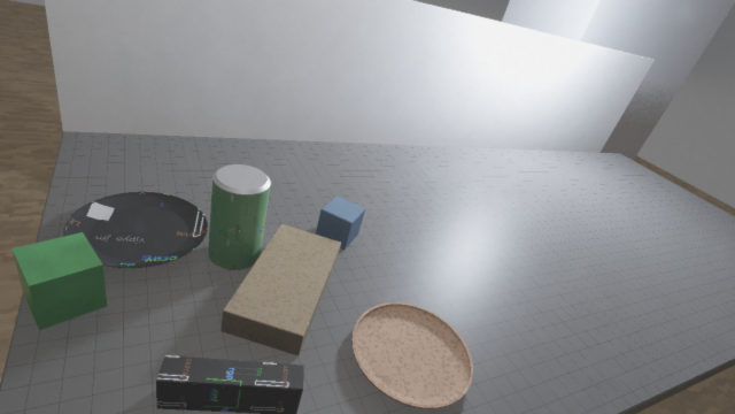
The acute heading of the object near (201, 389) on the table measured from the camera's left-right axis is 6°.
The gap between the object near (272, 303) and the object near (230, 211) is 0.3 inches.
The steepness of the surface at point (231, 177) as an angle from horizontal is 0°.
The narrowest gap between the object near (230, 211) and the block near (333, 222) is 3.7 inches.
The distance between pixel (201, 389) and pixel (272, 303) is 4.7 inches.
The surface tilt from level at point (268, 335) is 90°.
